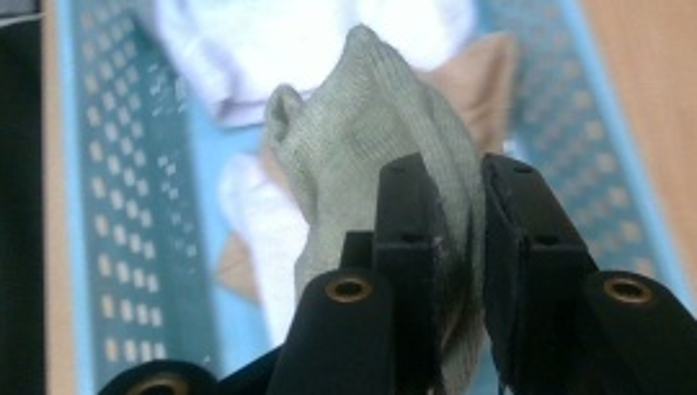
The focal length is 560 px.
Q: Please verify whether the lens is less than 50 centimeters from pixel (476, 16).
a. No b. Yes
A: b
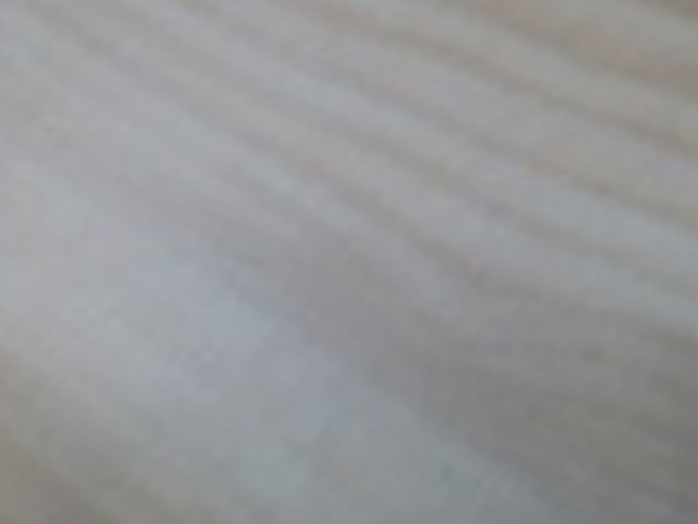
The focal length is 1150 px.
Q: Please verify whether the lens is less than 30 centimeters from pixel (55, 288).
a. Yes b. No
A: a
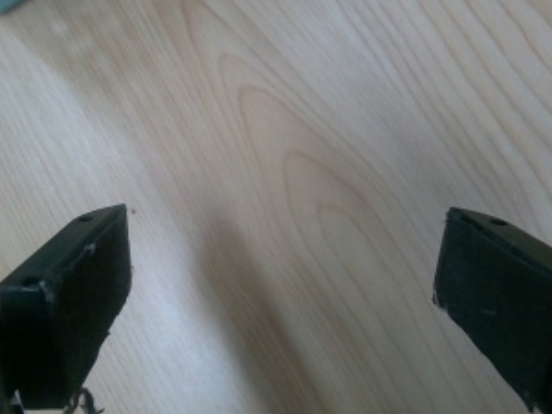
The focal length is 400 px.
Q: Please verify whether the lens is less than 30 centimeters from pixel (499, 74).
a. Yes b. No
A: a
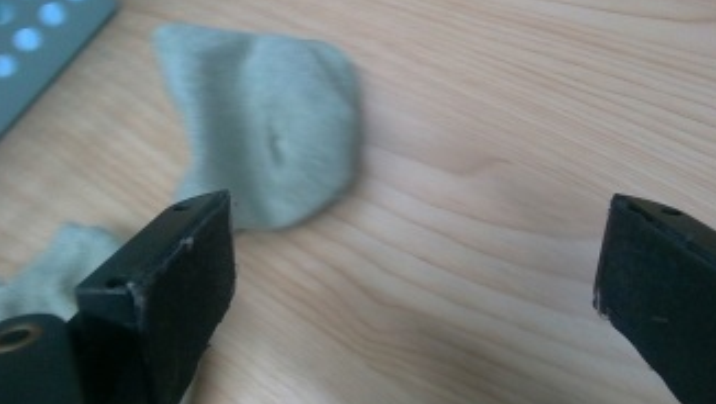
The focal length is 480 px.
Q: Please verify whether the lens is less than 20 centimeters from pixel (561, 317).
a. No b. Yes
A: b
